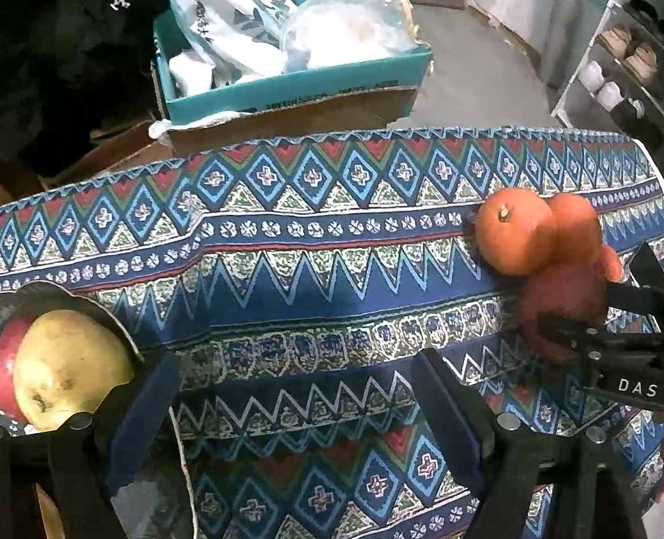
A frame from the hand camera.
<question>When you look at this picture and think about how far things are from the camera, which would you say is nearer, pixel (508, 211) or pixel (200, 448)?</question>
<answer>pixel (200, 448)</answer>
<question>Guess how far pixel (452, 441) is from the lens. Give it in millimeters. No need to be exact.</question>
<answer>roughly 79mm</answer>
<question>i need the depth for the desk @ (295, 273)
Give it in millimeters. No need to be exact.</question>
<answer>roughly 209mm</answer>
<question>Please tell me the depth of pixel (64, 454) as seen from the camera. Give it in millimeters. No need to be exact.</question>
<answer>roughly 51mm</answer>
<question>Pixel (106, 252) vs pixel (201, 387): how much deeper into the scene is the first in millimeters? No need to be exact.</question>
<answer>roughly 35mm</answer>
